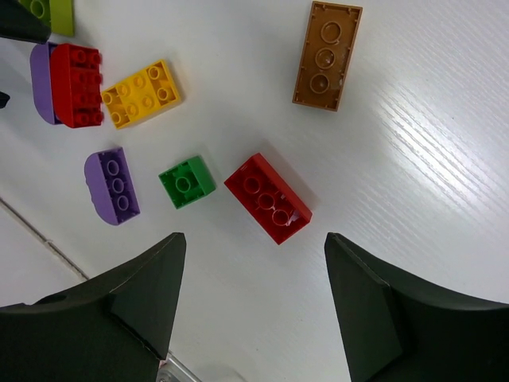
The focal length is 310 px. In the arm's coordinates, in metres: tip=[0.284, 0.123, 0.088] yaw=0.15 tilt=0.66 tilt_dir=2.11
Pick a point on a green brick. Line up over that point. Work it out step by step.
Green brick: pixel (187, 181)
Where the gripper would land: (288, 196)
Error right in the picture ≈ -0.085 m
Error up in the picture ≈ 0.005 m
Picture right, in the arm's axes = (cos(yaw), sin(yaw)) = (cos(0.15), sin(0.15)) = (0.989, 0.149)
Picture up, in the arm's axes = (-sin(yaw), cos(yaw)) = (-0.149, 0.989)
Move = error right × picture right + error up × picture up = -0.085 × (0.989, 0.149) + 0.005 × (-0.149, 0.989) = (-0.085, -0.008) m
Goal = tip + move = (0.284, 0.123) + (-0.085, -0.008) = (0.199, 0.115) m
Length of the move = √((-0.085)² + (-0.008)²) = 0.085 m
Lined up already (within 0.02 m)? 0.085 ≥ 0.02, so no
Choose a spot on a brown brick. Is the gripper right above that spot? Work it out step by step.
Brown brick: pixel (328, 56)
Where the gripper would land: (288, 196)
Error right in the picture ≈ 0.024 m
Error up in the picture ≈ 0.096 m
Picture right, in the arm's axes = (cos(yaw), sin(yaw)) = (cos(0.15), sin(0.15)) = (0.989, 0.149)
Picture up, in the arm's axes = (-sin(yaw), cos(yaw)) = (-0.149, 0.989)
Move = error right × picture right + error up × picture up = 0.024 × (0.989, 0.149) + 0.096 × (-0.149, 0.989) = (0.009, 0.099) m
Goal = tip + move = (0.284, 0.123) + (0.009, 0.099) = (0.293, 0.222) m
Length of the move = √(0.009² + 0.099²) = 0.099 m
Lined up (within 0.02 m)? 0.099 ≥ 0.02, so no
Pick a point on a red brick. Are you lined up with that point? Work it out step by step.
Red brick: pixel (268, 198)
Where the gripper would land: (288, 196)
Error right in the picture ≈ -0.016 m
Error up in the picture ≈ -0.004 m
Picture right, in the arm's axes = (cos(yaw), sin(yaw)) = (cos(0.15), sin(0.15)) = (0.989, 0.149)
Picture up, in the arm's axes = (-sin(yaw), cos(yaw)) = (-0.149, 0.989)
Move = error right × picture right + error up × picture up = -0.016 × (0.989, 0.149) + (-0.004) × (-0.149, 0.989) = (-0.015, -0.006) m
Goal = tip + move = (0.284, 0.123) + (-0.015, -0.006) = (0.269, 0.117) m
Length of the move = √((-0.015)² + (-0.006)²) = 0.016 m
Lined up (within 0.02 m)? 0.016 < 0.02, so yes
